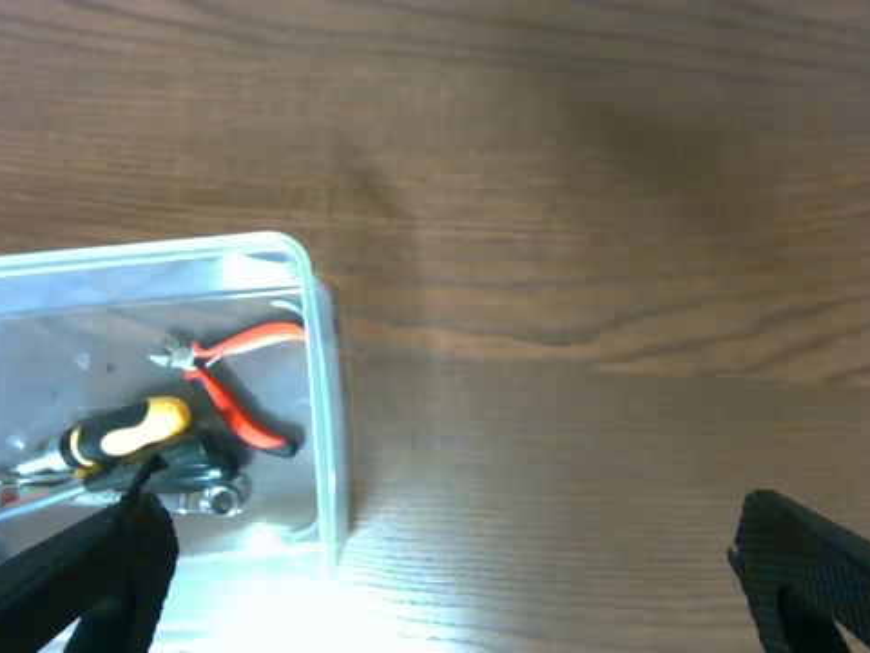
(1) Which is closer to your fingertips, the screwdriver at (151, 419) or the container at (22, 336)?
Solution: The screwdriver.
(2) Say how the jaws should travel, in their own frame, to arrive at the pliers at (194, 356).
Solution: 6.3 inches left, 3.9 inches down, 9.9 inches forward.
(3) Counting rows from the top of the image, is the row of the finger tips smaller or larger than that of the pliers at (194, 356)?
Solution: Larger.
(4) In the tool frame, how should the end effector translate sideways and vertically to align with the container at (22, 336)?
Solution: 10.8 inches left, 3.6 inches down.
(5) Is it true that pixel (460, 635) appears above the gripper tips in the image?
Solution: No.
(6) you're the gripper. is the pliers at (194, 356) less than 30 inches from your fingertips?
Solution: Yes.
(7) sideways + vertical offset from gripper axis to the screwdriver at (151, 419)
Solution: 6.6 inches left, 4.5 inches down.
